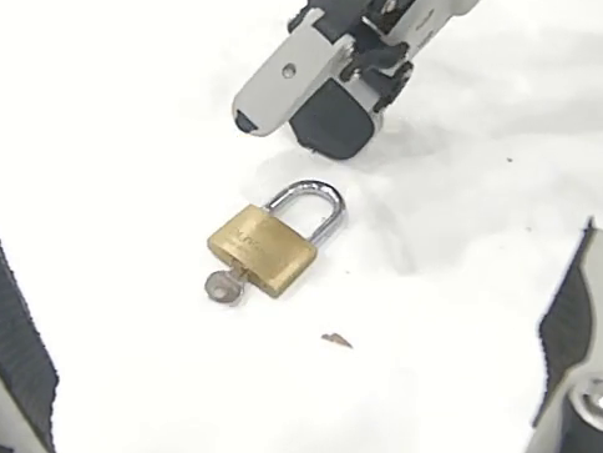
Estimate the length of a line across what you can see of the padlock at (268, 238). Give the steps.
Real span ≈ 4.5 cm
Edge pixels: (241, 211), (302, 272)
Apparent span = √((302 - 241)² + (272 - 211)²) = 86 px
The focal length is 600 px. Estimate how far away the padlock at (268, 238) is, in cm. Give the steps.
Depth = focal length · real span / apparent span = 600 · 4.5 / 86 = 31.4 cm
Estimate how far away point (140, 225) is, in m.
0.303
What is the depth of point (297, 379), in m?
0.251
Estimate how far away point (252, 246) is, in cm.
28.8
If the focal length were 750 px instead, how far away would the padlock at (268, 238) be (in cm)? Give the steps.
Depth = focal length · real span / apparent span = 750 · 4.5 / 86 = 39.2 cm
